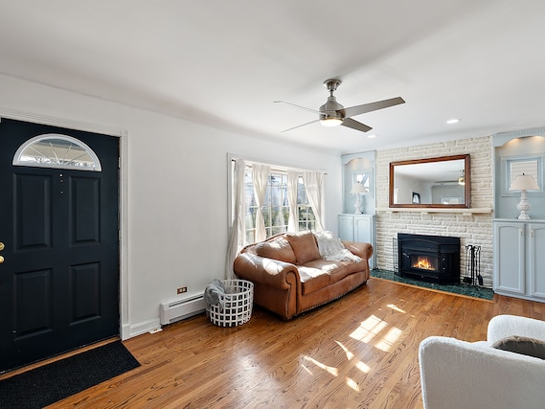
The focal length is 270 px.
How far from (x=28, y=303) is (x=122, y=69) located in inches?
83.6

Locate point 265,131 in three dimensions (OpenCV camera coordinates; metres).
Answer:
(-0.09, -1.05, 3.89)

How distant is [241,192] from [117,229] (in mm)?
1614

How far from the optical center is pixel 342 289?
149 inches

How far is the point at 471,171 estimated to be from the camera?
4244mm

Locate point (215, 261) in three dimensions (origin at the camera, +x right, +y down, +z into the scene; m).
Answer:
(-0.76, 0.75, 3.59)

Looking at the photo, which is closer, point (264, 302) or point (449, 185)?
point (264, 302)

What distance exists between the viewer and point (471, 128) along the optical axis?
3.86 m

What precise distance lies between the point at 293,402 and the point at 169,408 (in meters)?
0.85

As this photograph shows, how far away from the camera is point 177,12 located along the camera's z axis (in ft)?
5.08

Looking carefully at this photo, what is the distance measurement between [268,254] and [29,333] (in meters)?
2.44

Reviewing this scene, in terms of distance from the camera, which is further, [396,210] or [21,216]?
[396,210]

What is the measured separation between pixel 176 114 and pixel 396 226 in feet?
13.9

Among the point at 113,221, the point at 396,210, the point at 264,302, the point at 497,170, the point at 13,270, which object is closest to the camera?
the point at 13,270

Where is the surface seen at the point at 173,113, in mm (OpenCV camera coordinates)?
(-1131, -1049, 3129)

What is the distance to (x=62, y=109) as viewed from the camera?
2.49 meters

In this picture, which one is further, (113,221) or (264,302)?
(264,302)

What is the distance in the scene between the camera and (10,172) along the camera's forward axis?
2.28 metres

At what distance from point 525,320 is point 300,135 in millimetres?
3324

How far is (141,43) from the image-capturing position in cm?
184

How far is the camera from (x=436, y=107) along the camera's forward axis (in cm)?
300

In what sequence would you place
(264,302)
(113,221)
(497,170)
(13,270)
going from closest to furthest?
(13,270), (113,221), (264,302), (497,170)

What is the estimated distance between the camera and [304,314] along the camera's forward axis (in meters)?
3.32
